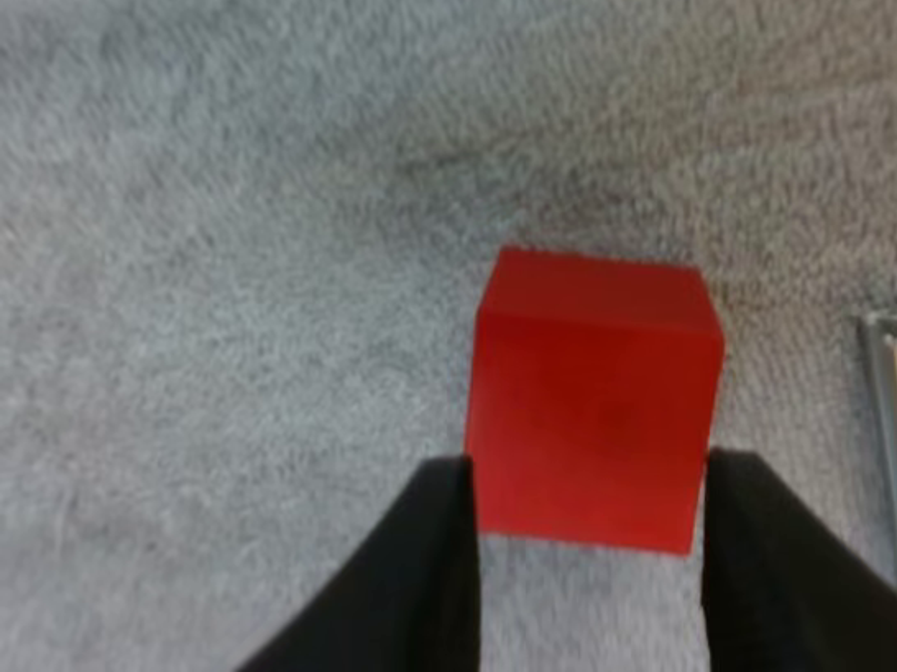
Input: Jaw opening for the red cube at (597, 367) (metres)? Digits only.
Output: 0.039
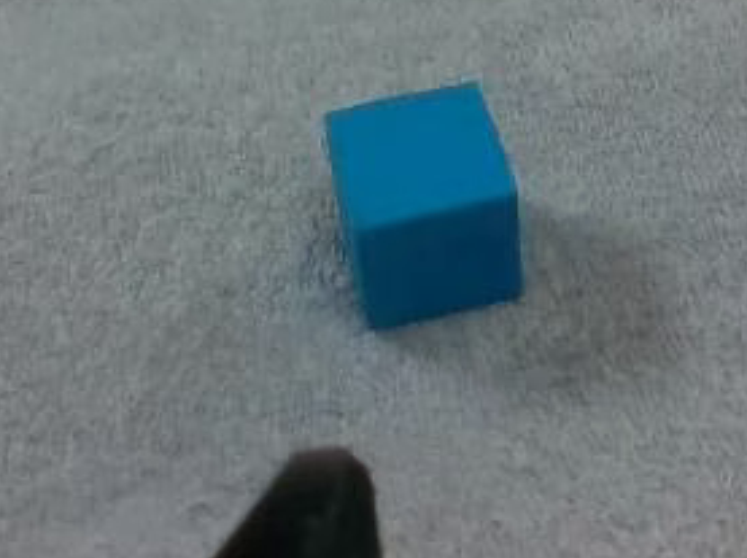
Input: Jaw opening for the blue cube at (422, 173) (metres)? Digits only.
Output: 0.038
